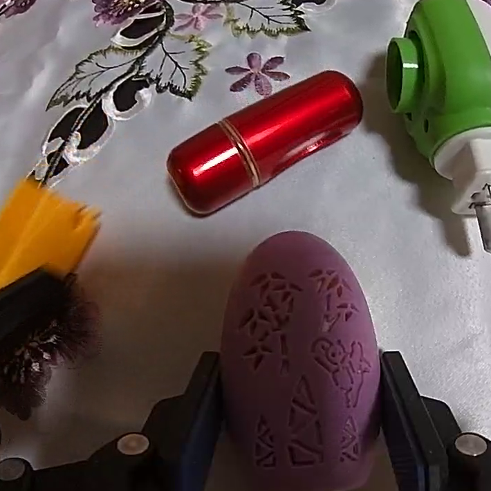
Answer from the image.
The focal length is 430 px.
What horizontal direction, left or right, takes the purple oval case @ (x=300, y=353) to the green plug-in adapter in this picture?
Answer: Right
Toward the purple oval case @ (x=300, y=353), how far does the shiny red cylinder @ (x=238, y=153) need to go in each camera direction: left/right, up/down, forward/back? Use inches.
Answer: Right by 0.8 inches / down by 2.2 inches / back by 1.4 inches
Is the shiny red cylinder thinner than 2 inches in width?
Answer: Yes
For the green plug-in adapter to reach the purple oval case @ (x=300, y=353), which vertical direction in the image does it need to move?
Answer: Down
